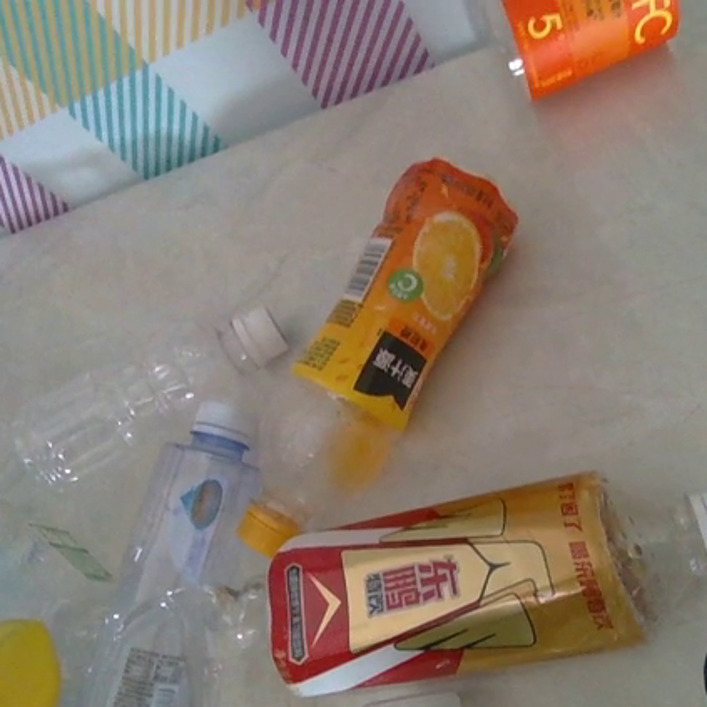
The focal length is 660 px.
[request] If the crushed red-and-gold bottle located at x=463, y=585 were slid to the blue cap located at x=224, y=418, which way would it move in the image, down or up? Answer in JSON.
[reply] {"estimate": "up"}
[request] is the gripper right of the crushed red-and-gold bottle located at x=463, y=585? Answer in JSON.
[reply] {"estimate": false}
[request] Going from the orange juice bottle located at x=413, y=293 to the blue cap located at x=224, y=418, what are the camera-frame left/right, up/down and forward/back distances? Measure in cm. Count right and down and forward as positive. Answer in JSON.
[reply] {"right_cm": -9.8, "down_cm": 5.9, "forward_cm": 5.1}
[request] Along the gripper's pointing axis, does a displacement of 4.7 cm leave the fingertips short of the plane level with the crushed red-and-gold bottle located at x=463, y=585? Answer in JSON.
[reply] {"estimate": true}
